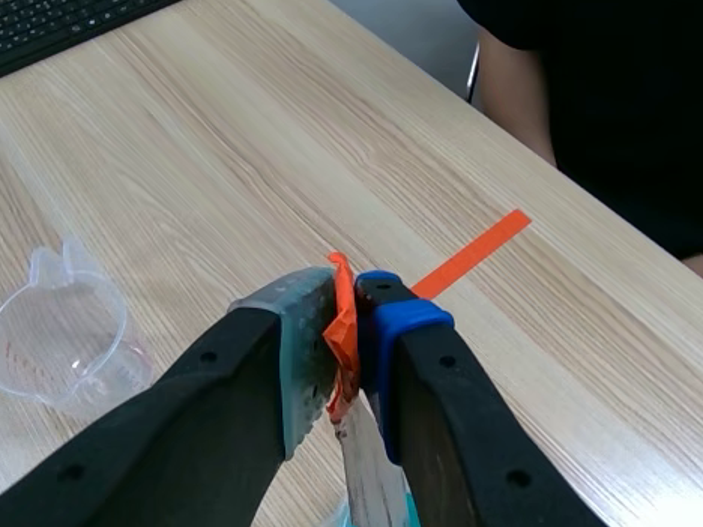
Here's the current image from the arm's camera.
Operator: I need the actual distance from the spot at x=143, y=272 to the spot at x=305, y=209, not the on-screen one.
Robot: 15 centimeters.
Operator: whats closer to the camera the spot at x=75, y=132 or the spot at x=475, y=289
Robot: The spot at x=475, y=289.
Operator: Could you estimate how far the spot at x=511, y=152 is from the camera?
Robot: 57 centimeters.
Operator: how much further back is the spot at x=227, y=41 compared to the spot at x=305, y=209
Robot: 14 centimeters.
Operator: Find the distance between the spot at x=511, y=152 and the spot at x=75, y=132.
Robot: 44 centimeters.
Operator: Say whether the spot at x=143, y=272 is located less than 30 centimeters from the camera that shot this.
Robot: No.
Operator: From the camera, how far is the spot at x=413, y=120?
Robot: 60 centimeters.
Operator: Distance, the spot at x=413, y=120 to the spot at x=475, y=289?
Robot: 21 centimeters.
